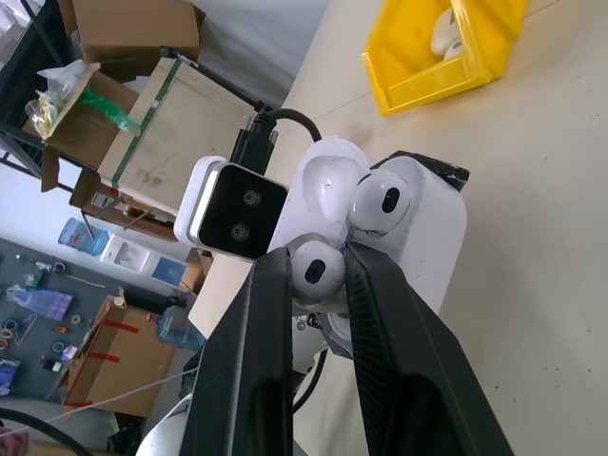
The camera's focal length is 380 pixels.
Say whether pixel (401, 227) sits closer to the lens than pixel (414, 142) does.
Yes.
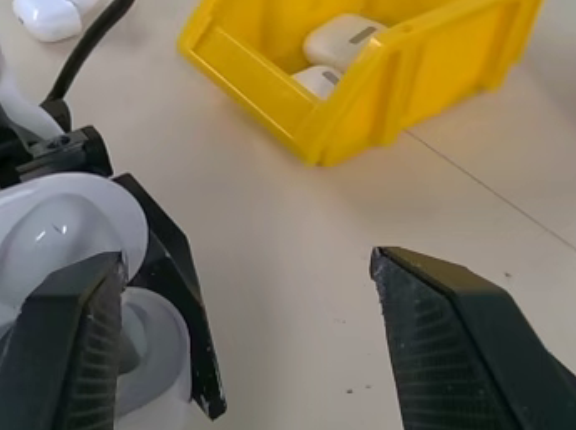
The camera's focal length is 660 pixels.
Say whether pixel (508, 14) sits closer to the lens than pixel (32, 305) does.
No.
